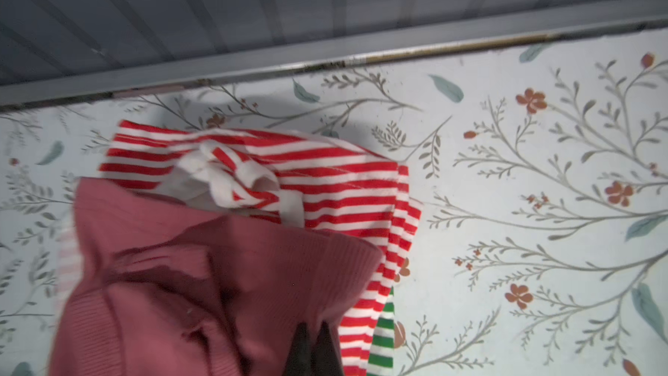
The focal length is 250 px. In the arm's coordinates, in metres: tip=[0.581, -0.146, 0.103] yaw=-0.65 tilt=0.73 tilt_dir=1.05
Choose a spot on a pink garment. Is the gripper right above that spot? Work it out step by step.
Pink garment: pixel (186, 279)
Spot straight below the gripper: (324, 304)
Error right in the picture ≈ -0.062 m
Error up in the picture ≈ 0.019 m
Picture right, in the arm's axes = (cos(yaw), sin(yaw)) = (cos(-0.65), sin(-0.65)) = (0.796, -0.605)
Picture up, in the arm's axes = (-sin(yaw), cos(yaw)) = (0.605, 0.796)
Move = error right × picture right + error up × picture up = -0.062 × (0.796, -0.605) + 0.019 × (0.605, 0.796) = (-0.038, 0.053) m
Goal = tip + move = (0.581, -0.146) + (-0.038, 0.053) = (0.543, -0.093) m
Distance to move = √((-0.038)² + 0.053²) = 0.065 m
Lined up (within 0.02 m)? 0.065 ≥ 0.02, so no
